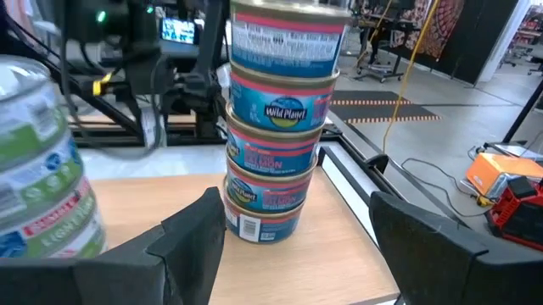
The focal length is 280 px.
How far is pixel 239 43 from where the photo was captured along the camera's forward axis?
0.18m

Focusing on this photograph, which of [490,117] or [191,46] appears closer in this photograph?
[191,46]

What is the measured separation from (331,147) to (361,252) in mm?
498

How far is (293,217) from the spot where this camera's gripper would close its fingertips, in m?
0.16

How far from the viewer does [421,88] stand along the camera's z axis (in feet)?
14.88

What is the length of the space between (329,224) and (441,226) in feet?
0.78

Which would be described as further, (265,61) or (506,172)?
(506,172)

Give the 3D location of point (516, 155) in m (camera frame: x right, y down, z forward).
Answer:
(2.144, 0.021, 2.407)

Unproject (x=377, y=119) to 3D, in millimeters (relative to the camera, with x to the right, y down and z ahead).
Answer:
(1173, -387, 3169)

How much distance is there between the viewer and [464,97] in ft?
14.34

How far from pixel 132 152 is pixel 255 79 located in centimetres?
54.6

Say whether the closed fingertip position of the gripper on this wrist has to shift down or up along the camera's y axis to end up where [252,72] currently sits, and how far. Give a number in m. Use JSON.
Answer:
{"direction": "up", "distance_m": 0.072}

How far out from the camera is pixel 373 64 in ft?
16.36

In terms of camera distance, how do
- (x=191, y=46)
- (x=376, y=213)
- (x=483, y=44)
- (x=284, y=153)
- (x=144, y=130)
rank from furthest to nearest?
1. (x=483, y=44)
2. (x=191, y=46)
3. (x=144, y=130)
4. (x=284, y=153)
5. (x=376, y=213)

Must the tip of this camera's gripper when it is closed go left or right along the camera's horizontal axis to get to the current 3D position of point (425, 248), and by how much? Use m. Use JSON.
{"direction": "right", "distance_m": 0.029}

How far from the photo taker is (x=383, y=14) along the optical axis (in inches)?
162.46

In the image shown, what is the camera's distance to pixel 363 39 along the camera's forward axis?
16.413 feet

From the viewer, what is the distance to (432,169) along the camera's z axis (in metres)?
2.39

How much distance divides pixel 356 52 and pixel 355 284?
5588 millimetres

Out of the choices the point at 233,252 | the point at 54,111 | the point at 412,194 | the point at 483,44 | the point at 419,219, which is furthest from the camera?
the point at 483,44

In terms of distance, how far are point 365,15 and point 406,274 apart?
17.166 ft

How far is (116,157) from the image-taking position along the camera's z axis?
0.60 meters

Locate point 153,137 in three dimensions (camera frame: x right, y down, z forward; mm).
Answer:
(-221, -28, 487)

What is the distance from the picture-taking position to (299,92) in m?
0.18

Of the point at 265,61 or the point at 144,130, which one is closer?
the point at 265,61

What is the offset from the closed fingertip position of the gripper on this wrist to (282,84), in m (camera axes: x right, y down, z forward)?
(-0.007, -0.064, 0.072)

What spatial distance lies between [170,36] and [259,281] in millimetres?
958
